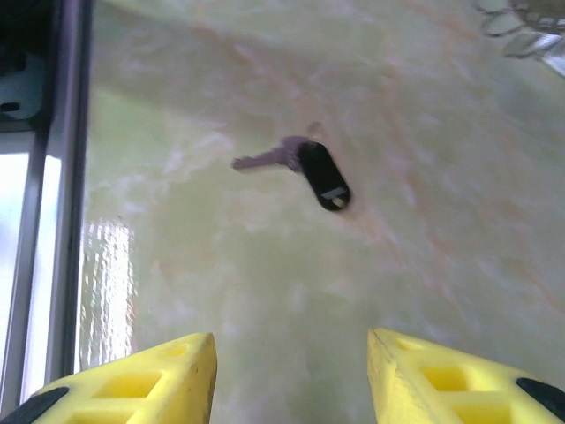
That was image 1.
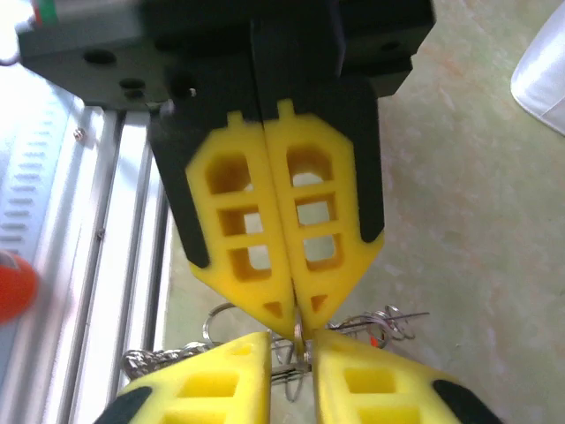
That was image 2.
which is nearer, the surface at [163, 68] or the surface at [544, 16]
The surface at [163, 68].
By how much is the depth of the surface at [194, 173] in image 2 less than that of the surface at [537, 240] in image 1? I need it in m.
0.134 m.
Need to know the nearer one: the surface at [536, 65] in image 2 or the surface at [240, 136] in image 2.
The surface at [240, 136] in image 2.
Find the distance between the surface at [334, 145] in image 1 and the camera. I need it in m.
0.224 m.
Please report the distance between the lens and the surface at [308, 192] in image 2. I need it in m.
0.081 m.
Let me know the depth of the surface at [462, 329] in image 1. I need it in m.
0.187 m.
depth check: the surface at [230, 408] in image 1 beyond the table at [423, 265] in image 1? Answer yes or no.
No.
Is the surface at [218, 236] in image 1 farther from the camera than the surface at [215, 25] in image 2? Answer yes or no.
Yes.
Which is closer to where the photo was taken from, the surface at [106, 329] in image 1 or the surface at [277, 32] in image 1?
The surface at [106, 329] in image 1.
